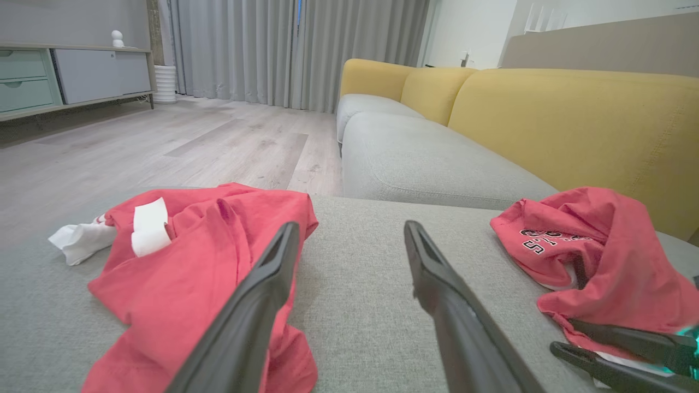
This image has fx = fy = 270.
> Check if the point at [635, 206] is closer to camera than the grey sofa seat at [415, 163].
yes
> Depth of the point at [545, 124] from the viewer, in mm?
861 millimeters.
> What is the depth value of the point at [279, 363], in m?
It's 0.153 meters away.
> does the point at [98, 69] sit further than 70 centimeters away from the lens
yes
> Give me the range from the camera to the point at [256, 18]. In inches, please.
Estimated at 116.7 inches.
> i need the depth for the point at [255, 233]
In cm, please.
21.2 centimeters or so.
